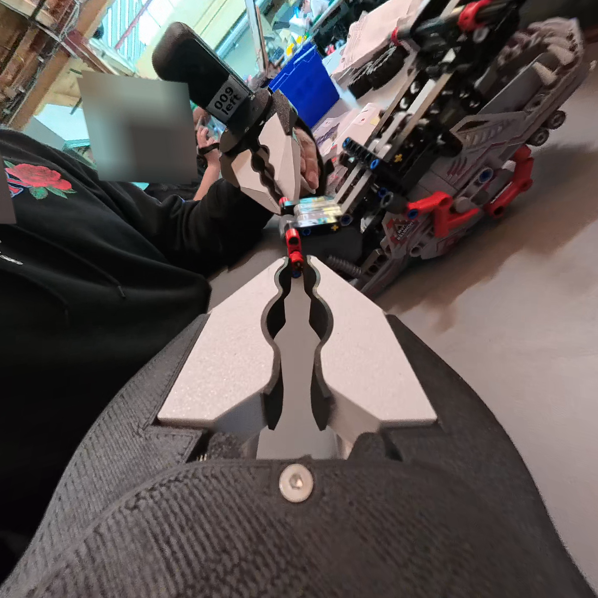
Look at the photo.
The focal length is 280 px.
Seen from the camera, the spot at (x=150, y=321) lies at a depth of 332mm.
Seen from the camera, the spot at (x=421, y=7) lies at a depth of 117mm.
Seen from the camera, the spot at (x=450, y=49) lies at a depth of 116mm.
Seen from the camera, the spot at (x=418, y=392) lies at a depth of 71mm.
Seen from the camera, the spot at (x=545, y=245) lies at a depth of 136mm.
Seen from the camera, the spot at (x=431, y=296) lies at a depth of 164mm.
